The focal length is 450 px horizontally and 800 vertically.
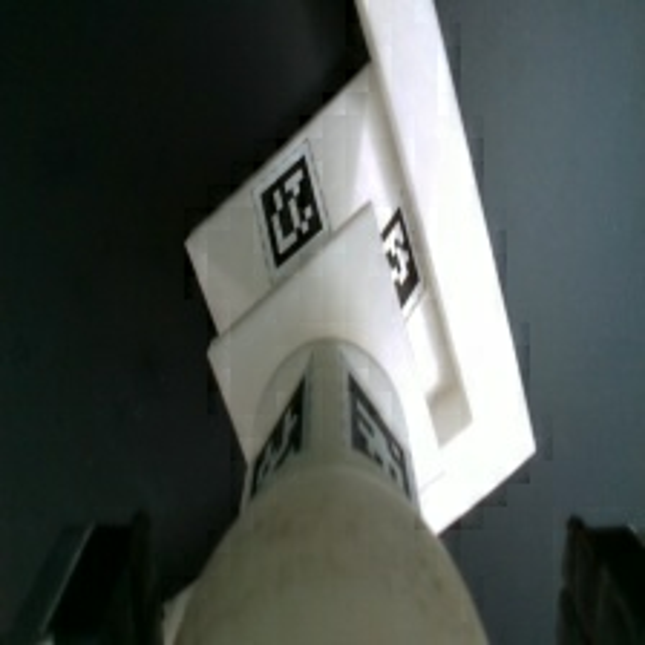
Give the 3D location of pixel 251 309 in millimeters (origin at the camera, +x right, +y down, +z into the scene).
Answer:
(-23, -1, 137)

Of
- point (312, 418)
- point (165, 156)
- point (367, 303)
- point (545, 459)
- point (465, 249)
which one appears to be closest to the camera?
point (312, 418)

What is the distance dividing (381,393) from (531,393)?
0.119 m

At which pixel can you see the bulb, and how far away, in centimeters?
[332, 476], 7.9 centimeters

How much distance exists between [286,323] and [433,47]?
72 mm

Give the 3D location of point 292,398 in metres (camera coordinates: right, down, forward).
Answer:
(-0.009, 0.012, 0.114)

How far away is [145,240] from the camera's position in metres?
0.193

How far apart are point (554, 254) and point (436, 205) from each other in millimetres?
71

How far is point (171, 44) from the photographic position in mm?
179

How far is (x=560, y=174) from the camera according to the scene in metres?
0.193

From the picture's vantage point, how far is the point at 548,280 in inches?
7.95

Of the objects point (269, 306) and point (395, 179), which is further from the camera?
point (395, 179)

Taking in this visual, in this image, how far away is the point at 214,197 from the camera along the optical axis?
19.0cm

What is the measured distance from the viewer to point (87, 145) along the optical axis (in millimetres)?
185

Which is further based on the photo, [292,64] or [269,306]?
[292,64]

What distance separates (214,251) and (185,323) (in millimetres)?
31

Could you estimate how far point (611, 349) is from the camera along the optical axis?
209 mm

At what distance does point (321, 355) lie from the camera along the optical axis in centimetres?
11.8
